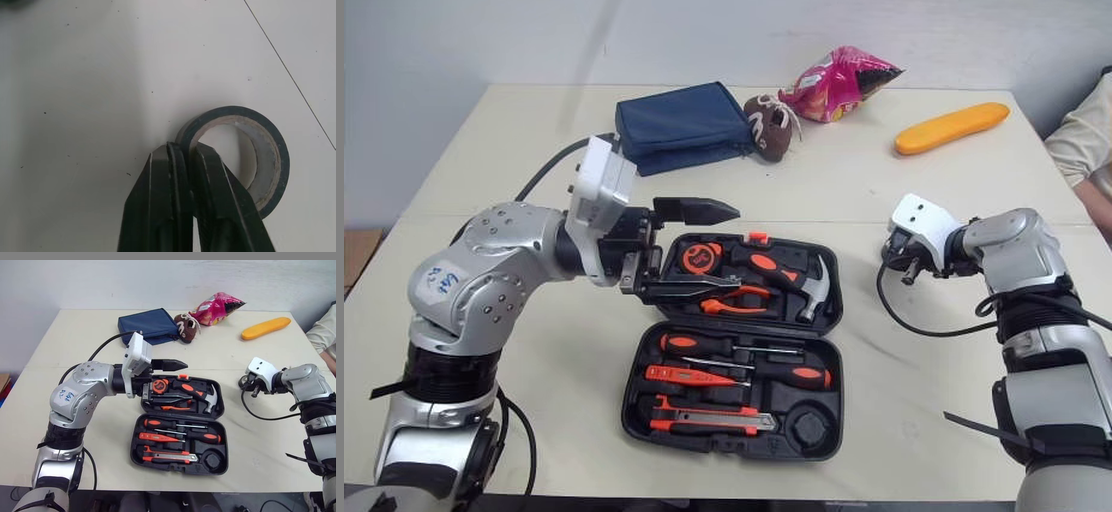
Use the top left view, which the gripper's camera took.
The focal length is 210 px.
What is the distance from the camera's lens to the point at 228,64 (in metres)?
0.115

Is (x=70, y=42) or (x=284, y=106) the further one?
(x=284, y=106)

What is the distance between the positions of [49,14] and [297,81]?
0.144 meters

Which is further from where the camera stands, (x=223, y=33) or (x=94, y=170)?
(x=223, y=33)

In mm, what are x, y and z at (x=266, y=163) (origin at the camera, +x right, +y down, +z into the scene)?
(48, 18, 100)

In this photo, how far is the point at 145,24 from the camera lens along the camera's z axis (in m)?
0.106

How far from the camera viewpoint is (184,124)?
10.6 centimetres

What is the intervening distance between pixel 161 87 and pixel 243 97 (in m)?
0.047

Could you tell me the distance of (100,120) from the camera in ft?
0.320

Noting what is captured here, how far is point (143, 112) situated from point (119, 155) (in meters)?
0.024

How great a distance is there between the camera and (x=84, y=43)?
9.9 centimetres

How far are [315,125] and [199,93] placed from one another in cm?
8.1

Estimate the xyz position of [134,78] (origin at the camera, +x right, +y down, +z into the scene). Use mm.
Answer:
(-17, -24, 103)

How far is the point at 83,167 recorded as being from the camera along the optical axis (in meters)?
0.094

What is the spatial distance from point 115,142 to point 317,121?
0.410 feet

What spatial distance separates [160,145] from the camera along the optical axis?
4.04 inches

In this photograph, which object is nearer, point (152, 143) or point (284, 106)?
point (152, 143)

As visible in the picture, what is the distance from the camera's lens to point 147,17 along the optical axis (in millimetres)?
107

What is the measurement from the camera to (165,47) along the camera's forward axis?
0.353ft

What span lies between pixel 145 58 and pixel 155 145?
0.044 meters

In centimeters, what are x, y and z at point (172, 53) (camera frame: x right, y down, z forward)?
(0.3, -3.9, 10.8)
